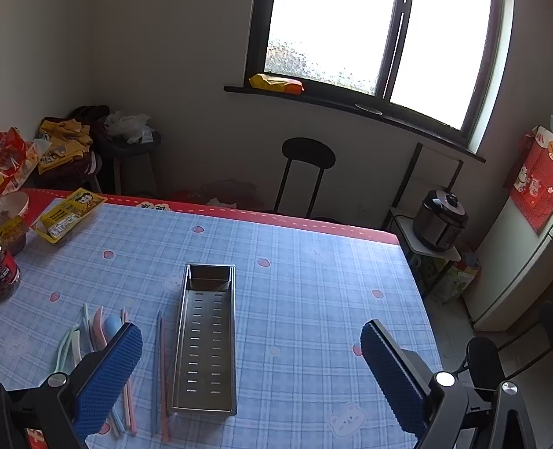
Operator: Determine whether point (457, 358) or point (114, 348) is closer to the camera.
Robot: point (114, 348)
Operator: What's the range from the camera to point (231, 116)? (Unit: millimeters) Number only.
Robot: 1236
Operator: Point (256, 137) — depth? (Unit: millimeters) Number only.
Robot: 1305
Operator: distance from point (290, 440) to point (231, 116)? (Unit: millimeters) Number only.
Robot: 1282
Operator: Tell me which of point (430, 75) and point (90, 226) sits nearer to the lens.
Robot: point (90, 226)
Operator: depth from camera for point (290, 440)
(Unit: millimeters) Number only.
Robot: 304
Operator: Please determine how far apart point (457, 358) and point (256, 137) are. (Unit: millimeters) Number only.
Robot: 1733
